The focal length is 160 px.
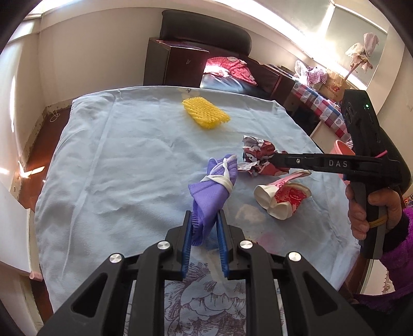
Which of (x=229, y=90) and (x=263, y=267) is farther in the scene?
(x=229, y=90)

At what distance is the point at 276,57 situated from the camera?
1419 mm

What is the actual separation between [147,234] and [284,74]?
1.14 metres

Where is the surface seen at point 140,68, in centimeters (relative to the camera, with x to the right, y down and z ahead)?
(-54.6, -90.5, 104.0)

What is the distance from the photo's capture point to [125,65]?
37.38 inches

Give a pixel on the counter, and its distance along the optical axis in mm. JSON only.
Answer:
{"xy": [124, 160], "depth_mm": 173}

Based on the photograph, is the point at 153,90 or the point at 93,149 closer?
the point at 93,149

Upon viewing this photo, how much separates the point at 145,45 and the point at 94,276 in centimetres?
142.8

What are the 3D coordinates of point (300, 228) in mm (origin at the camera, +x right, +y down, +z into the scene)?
(125, 69, 175)

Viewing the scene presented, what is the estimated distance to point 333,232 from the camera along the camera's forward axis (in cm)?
18.1

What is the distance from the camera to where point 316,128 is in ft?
4.34

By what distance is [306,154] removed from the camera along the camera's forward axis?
0.16 metres

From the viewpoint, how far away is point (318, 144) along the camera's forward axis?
1.36m

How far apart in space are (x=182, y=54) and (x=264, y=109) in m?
0.45

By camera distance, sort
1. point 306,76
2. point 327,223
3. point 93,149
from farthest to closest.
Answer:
point 306,76 > point 327,223 > point 93,149

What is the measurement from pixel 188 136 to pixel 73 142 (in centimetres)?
16.9

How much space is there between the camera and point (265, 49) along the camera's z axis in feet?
4.18

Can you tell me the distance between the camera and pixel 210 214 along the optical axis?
0.364 ft

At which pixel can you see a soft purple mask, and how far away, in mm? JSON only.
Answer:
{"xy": [210, 191], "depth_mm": 127}
